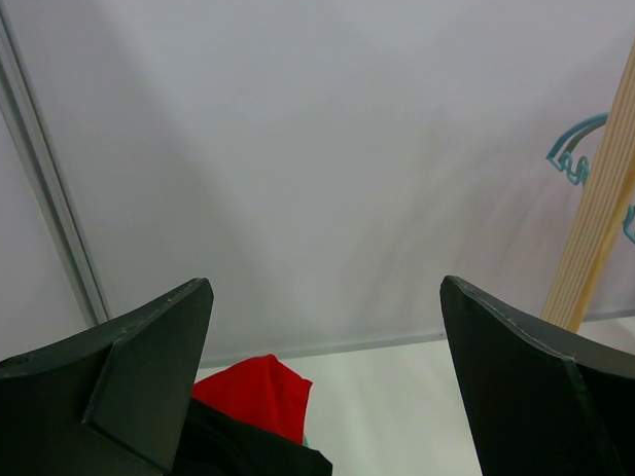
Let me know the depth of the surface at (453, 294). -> It's 134 mm away.
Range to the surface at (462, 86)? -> About 573 mm from the camera.
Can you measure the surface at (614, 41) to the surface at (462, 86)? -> roughly 234 mm
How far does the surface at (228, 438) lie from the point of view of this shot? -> Its depth is about 381 mm.
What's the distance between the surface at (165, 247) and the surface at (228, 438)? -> I get 340 mm.
